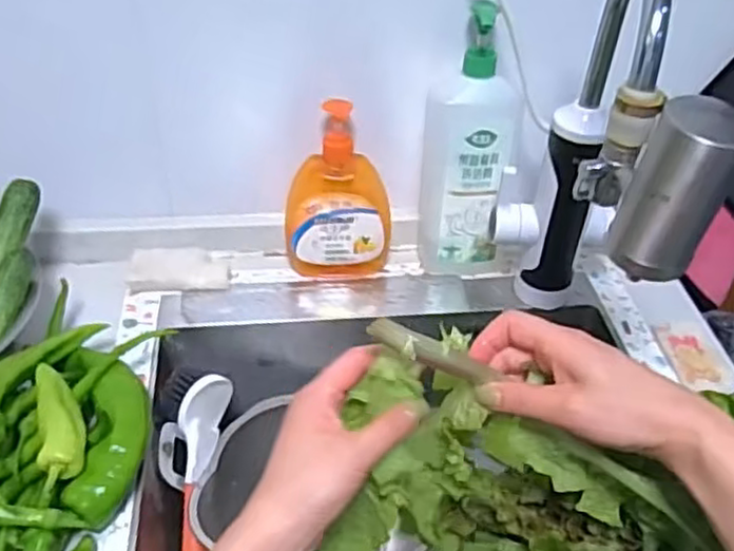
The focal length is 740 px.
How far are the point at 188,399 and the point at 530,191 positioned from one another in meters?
0.389

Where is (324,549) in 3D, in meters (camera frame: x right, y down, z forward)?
(-0.029, 0.187, 0.495)

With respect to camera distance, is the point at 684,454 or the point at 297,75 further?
the point at 297,75

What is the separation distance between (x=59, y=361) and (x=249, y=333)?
19.3 cm

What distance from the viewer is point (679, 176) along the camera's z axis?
0.447 meters

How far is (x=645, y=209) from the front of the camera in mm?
465

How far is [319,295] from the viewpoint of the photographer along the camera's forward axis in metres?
0.807

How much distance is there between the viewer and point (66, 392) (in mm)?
577

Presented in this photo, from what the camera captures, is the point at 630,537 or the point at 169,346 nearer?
the point at 630,537

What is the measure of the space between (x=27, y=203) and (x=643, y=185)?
1.746ft

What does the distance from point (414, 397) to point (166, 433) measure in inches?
12.14

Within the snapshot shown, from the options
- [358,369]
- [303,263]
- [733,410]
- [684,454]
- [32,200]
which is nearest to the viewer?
[684,454]

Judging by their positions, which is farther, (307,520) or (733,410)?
(733,410)

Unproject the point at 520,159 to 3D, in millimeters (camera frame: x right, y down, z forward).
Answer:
(153, -113, 745)

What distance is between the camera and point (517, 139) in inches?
28.65

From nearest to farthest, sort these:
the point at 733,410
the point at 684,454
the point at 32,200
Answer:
1. the point at 684,454
2. the point at 733,410
3. the point at 32,200

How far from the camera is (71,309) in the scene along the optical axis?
0.752 m

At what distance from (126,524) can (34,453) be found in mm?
87

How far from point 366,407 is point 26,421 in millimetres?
284

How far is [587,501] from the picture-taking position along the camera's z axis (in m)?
0.480

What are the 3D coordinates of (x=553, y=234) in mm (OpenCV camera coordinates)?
(180, -38, 715)

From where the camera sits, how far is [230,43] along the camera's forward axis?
867 mm

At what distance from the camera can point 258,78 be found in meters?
0.881
